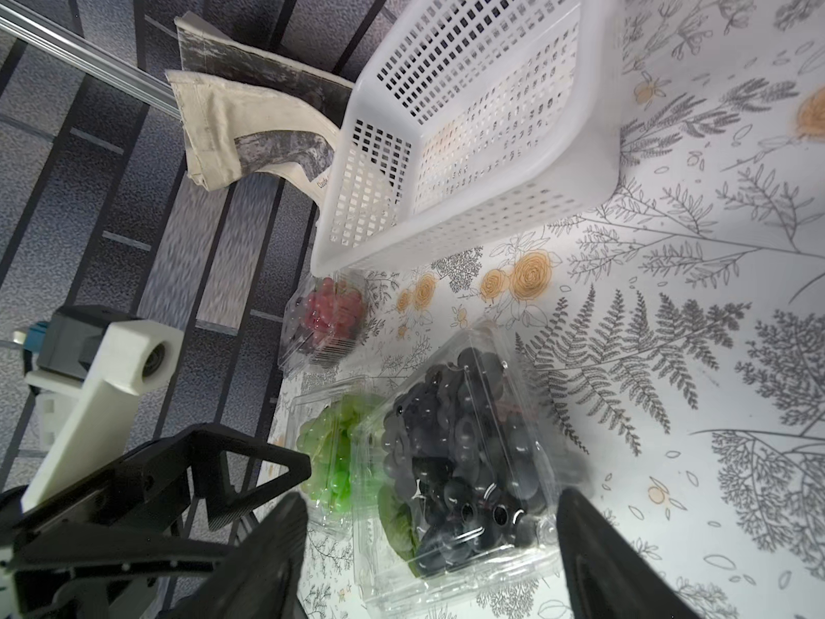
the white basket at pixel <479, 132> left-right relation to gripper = right
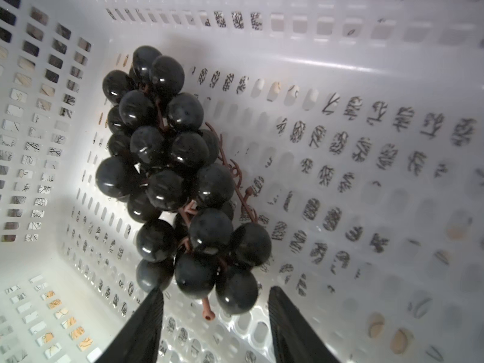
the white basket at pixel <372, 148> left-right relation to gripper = right
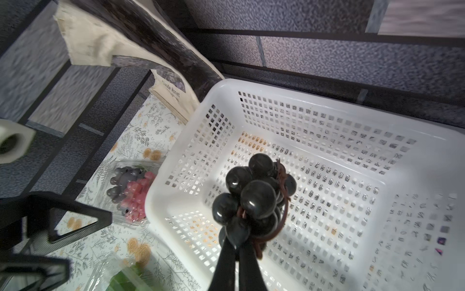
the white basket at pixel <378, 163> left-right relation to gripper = right
